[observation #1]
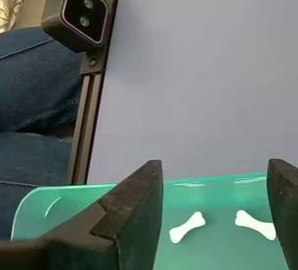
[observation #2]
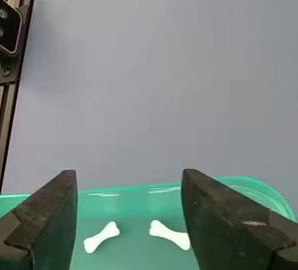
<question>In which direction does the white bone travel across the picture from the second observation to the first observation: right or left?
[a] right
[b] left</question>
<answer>a</answer>
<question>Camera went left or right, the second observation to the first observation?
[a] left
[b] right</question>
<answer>a</answer>
